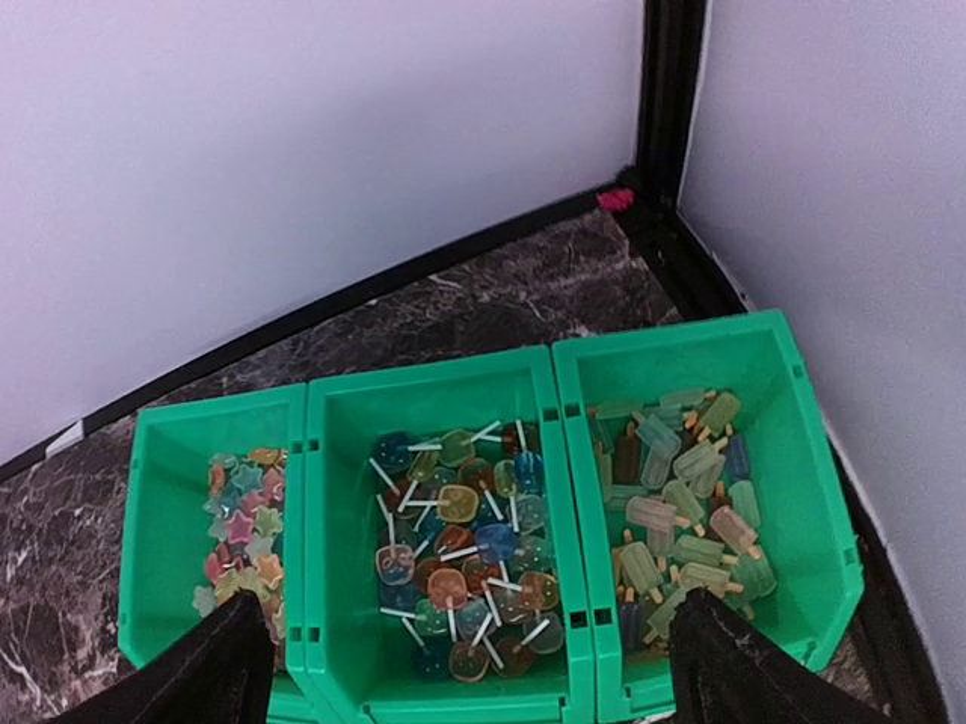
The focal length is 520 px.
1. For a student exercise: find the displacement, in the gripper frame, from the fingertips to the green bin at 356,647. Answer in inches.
left: 2.2 inches; down: 5.2 inches; forward: 3.1 inches
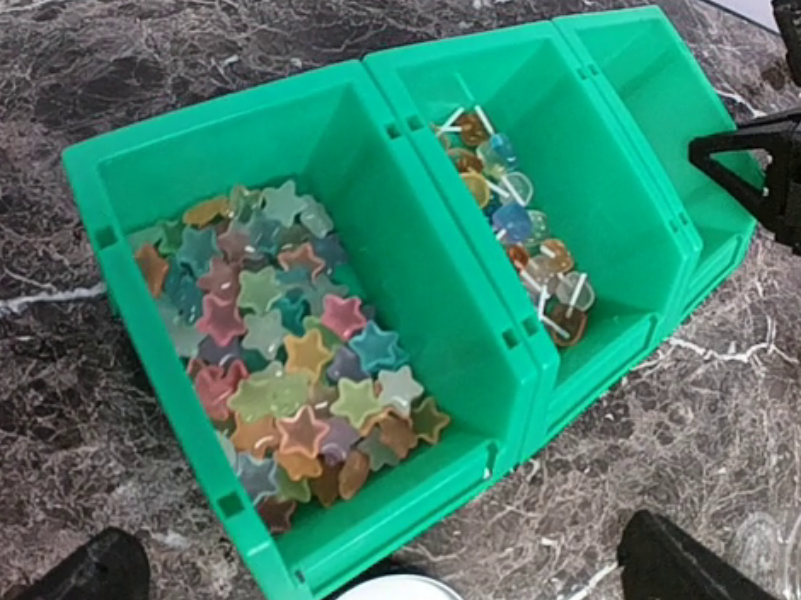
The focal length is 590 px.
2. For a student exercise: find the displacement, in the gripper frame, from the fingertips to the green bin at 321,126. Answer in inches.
left: 1.0 inches; up: 1.5 inches; forward: 7.0 inches
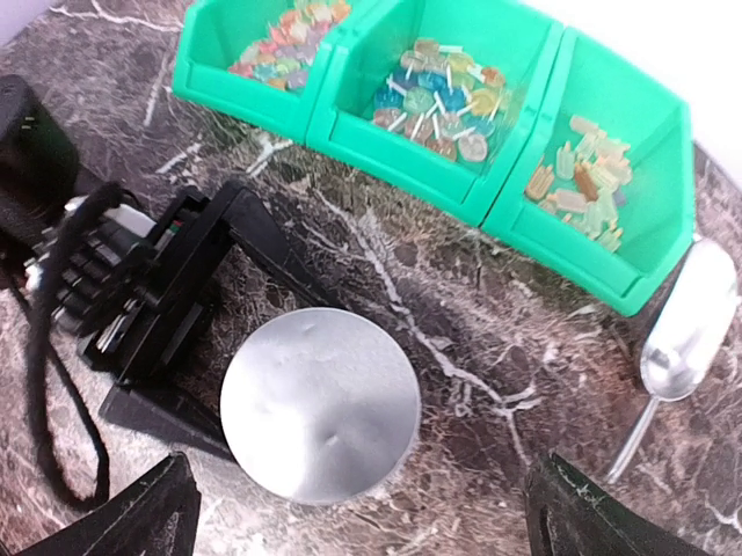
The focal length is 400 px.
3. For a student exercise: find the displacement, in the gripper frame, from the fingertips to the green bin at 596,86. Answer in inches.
right: 7.5 inches; up: 4.6 inches; forward: 9.4 inches
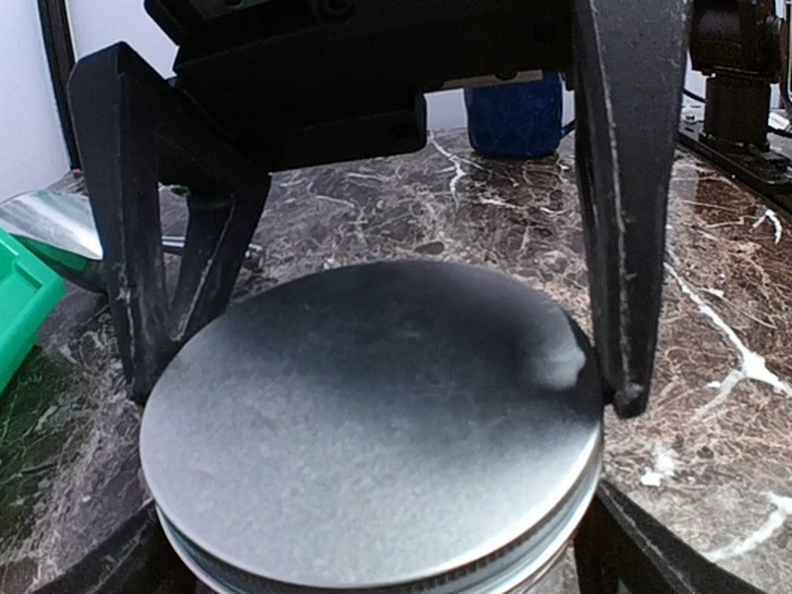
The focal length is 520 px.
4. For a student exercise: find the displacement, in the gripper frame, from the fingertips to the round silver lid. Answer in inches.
left: 0.1 inches; up: 1.3 inches; back: 0.2 inches
